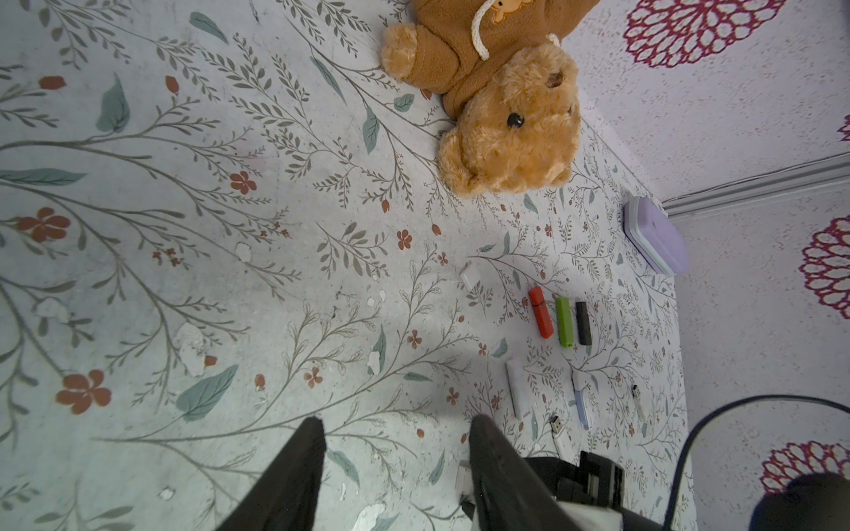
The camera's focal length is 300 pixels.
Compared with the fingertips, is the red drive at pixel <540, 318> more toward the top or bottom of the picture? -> Top.
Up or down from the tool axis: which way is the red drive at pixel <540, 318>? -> Down.
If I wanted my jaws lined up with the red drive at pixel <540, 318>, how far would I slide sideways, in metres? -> Right 0.155 m.
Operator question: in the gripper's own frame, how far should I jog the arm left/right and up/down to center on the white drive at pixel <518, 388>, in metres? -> Right 0.116 m, down 0.155 m.
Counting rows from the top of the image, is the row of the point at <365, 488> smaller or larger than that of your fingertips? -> Larger.
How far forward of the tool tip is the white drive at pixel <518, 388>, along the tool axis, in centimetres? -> 15.3 cm.
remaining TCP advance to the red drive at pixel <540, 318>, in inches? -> 8.4 in.
